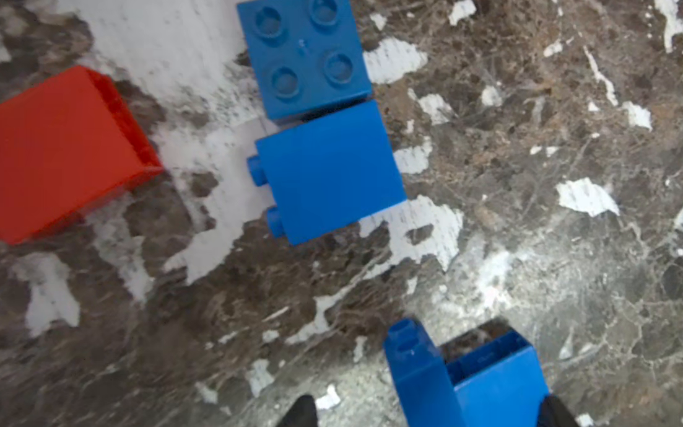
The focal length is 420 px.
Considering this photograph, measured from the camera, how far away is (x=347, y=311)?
151mm

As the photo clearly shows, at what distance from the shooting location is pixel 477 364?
0.145 m

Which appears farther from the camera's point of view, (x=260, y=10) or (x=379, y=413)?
(x=379, y=413)

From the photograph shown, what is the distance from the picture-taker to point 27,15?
142mm

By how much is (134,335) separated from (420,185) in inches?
4.00

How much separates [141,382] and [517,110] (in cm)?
15.3

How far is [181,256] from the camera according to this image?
0.149 m

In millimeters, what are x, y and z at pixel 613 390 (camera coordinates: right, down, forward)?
(110, 67, 155)

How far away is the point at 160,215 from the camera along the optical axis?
0.484ft

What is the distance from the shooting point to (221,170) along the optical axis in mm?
146

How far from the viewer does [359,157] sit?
0.130 metres

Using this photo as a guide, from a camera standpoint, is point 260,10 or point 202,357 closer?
point 260,10

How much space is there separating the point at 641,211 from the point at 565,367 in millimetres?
66

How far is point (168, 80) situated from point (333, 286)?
0.267 ft

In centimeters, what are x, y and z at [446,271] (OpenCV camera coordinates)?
(3.9, 2.0, 15.0)

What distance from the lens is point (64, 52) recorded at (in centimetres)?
14.3

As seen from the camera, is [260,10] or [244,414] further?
[244,414]

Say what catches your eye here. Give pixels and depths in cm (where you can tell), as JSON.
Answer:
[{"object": "red brick", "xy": [45, 152], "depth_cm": 13.0}, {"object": "blue brick", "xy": [478, 422]}]
